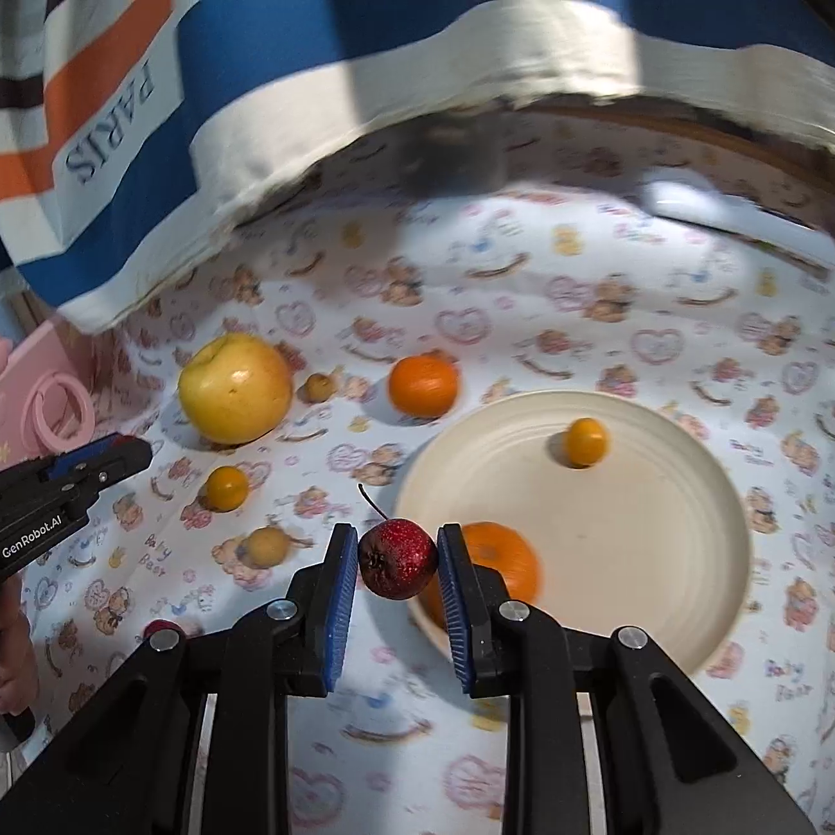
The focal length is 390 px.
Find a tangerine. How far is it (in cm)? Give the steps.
Location: (423, 384)
Edge pixels: (388, 386), (458, 386)
Size in the image = 458 - 388 = 70 px
True size ≈ 4.7 cm
Depth = focal length × true size / size in the image = 390 × 4.7 / 70 = 26.2 cm
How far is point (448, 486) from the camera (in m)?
0.22
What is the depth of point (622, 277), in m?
0.18
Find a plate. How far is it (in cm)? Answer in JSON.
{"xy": [641, 537], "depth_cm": 17.8}
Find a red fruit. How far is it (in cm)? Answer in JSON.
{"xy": [398, 557], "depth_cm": 11.0}
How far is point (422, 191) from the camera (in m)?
0.22
